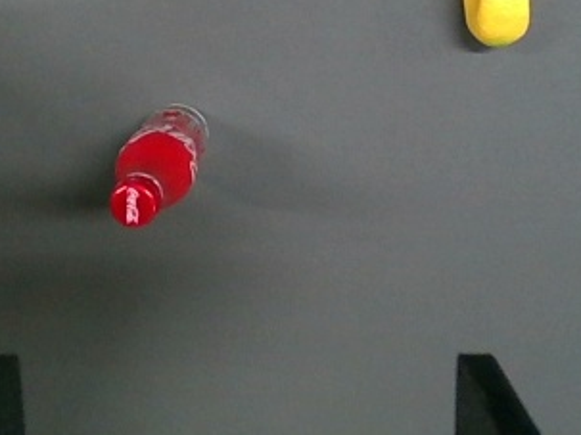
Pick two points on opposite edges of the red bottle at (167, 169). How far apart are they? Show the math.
True size ≈ 5.2 cm
Edges: (120, 154), (195, 179)
Apparent size = √((195 - 120)² + (179 - 154)²) = 79 px
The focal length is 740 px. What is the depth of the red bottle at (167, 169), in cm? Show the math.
Depth = focal length × true size / apparent size = 740 × 5.2 / 79 = 48.7 cm
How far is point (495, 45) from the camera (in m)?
0.561
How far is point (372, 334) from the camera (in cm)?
63.7
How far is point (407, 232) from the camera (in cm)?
62.0
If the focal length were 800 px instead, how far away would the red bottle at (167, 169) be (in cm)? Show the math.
Depth = focal length × true size / apparent size = 800 × 5.2 / 79 = 52.7 cm
